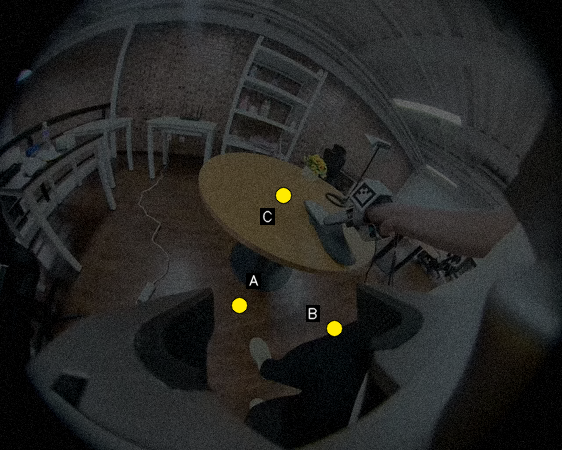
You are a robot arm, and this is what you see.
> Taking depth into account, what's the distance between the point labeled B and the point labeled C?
119.8 centimetres
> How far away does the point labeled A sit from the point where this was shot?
84.8 centimetres
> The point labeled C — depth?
61.7 centimetres
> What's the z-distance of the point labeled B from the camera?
94.7 centimetres
